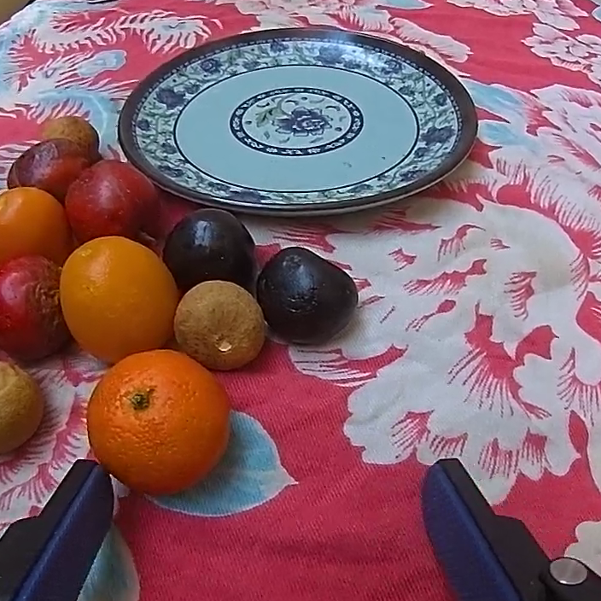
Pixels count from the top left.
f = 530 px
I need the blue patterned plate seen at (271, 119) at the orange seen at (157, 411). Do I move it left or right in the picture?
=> left
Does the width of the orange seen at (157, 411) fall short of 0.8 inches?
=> no
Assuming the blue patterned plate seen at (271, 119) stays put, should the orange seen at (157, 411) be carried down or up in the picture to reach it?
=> up
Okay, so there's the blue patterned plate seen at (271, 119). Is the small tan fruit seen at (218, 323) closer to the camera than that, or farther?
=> closer
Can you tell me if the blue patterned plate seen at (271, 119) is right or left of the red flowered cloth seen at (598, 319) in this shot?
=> left
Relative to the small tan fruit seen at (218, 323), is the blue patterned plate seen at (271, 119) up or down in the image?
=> up
